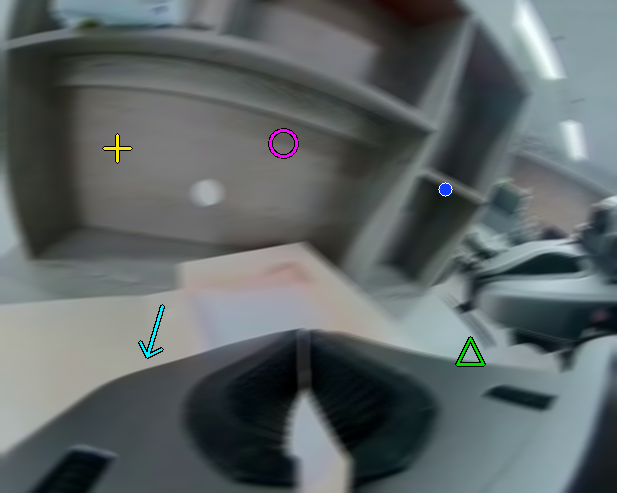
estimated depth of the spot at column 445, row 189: 47.6 centimetres
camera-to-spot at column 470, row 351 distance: 38.2 centimetres
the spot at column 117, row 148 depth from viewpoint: 24.6 centimetres
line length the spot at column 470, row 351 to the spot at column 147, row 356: 60.5 centimetres
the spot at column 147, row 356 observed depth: 18.9 centimetres
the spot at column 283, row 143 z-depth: 33.2 centimetres
